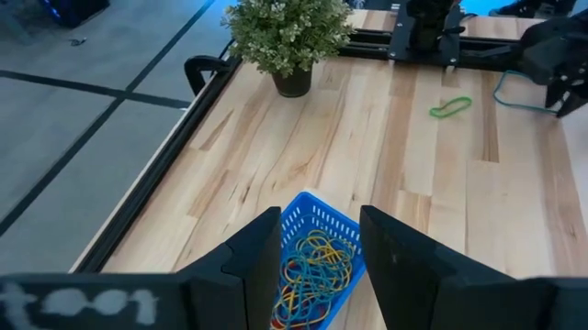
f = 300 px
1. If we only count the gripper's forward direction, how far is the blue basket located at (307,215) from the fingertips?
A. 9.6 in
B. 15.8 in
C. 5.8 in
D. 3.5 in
A
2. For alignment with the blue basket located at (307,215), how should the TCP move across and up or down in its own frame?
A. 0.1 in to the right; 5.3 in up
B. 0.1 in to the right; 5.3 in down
B
